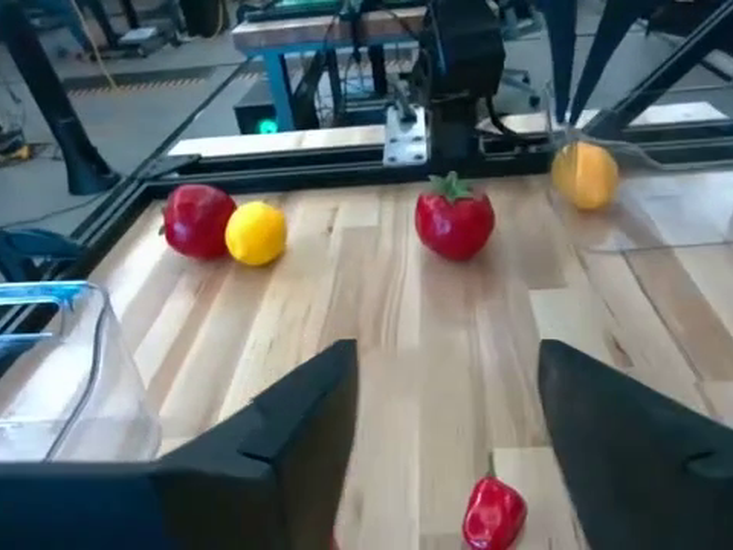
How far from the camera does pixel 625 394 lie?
74 mm

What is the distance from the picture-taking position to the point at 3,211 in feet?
8.940

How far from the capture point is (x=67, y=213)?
2628mm

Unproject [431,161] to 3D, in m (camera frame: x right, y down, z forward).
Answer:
(0.073, -0.127, 0.550)

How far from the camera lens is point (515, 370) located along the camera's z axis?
0.325 meters

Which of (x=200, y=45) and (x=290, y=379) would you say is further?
(x=200, y=45)

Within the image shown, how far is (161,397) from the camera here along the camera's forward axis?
352mm

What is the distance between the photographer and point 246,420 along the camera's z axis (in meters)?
0.069

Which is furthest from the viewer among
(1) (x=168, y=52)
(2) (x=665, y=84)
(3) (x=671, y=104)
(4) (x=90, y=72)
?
(1) (x=168, y=52)

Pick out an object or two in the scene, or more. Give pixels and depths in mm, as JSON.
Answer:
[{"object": "tiny red berry", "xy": [494, 512], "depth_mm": 232}]

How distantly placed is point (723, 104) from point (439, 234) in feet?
1.269

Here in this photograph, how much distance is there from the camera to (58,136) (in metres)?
2.740

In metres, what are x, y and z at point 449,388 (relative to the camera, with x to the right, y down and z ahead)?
(0.055, 0.075, 0.321)

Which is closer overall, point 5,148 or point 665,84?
point 665,84

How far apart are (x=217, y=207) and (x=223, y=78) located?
4028 mm

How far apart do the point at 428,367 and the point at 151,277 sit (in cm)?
28.0

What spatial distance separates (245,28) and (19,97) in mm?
3279

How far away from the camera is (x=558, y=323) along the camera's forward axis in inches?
13.93
